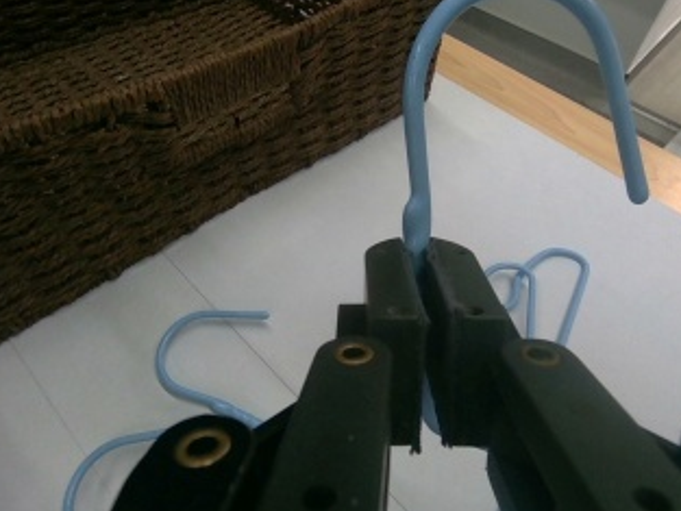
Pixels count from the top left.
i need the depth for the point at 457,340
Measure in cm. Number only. 7.6
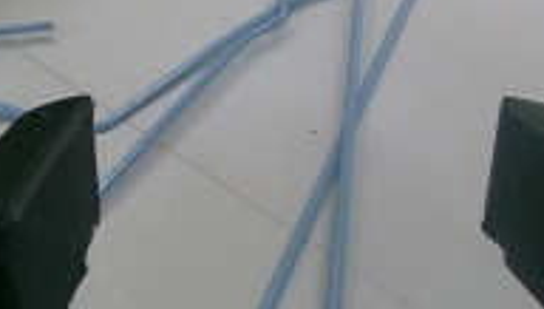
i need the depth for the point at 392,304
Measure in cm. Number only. 20.8
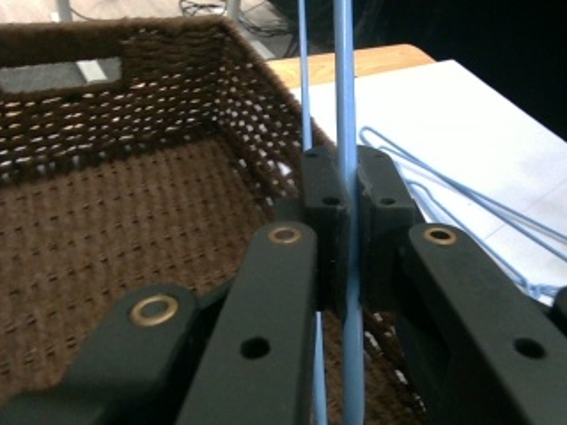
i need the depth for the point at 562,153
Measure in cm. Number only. 56.0
